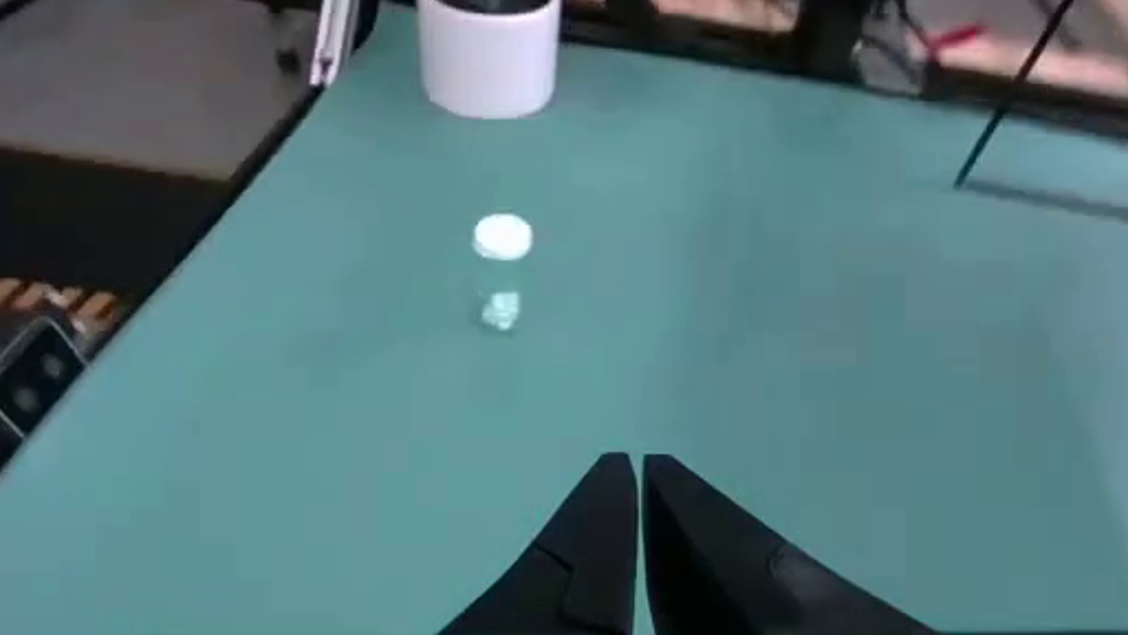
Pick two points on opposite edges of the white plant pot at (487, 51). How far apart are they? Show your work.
True size ≈ 9.4 cm
Edge pixels: (420, 46), (557, 54)
Size in pixels = √((557 - 420)² + (54 - 46)²) = 137 px
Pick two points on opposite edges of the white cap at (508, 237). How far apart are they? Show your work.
True size ≈ 2.7 cm
Edge pixels: (474, 237), (532, 237)
Size in pixels = 532 - 474 = 58 px
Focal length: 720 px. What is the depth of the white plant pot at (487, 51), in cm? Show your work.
Distance from the camera = focal length × true size / size in pixels = 720 × 9.4 / 137 = 49.4 cm
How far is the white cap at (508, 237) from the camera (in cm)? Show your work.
Distance from the camera = focal length × true size / size in pixels = 720 × 2.7 / 58 = 33.5 cm
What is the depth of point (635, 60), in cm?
58.1
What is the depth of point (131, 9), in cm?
227.0
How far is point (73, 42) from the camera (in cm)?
211.9
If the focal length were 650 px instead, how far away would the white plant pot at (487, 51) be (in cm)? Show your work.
Distance from the camera = focal length × true size / size in pixels = 650 × 9.4 / 137 = 44.6 cm
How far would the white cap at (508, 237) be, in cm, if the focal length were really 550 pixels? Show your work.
Distance from the camera = focal length × true size / size in pixels = 550 × 2.7 / 58 = 25.6 cm
